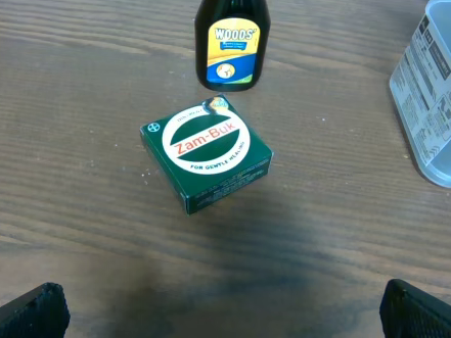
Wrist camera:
delta to the small dark bottle (gripper frame) - right by 1.1 centimetres, then up by 7.2 centimetres, then forward by 17.3 centimetres
remaining stroke from the gripper tips to the green Zam-Buk box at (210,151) - 12.6 centimetres
side shift to align with the green Zam-Buk box - left by 0.3 centimetres
